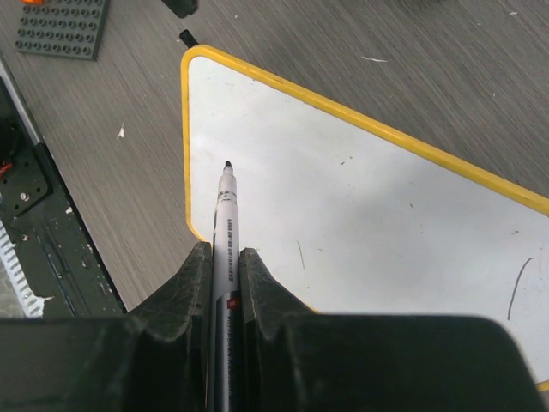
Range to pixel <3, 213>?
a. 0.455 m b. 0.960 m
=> a. 0.455 m
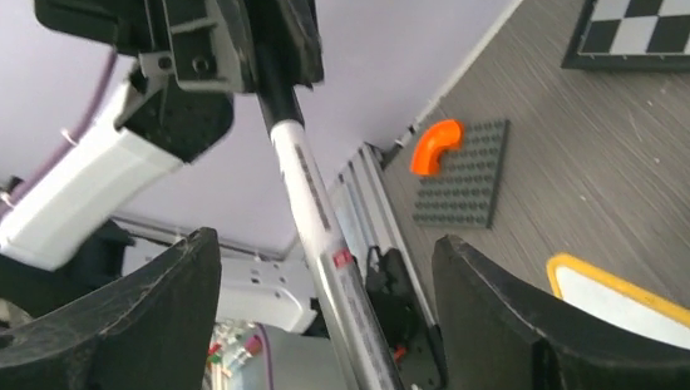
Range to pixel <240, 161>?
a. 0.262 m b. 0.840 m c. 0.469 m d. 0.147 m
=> b. 0.840 m
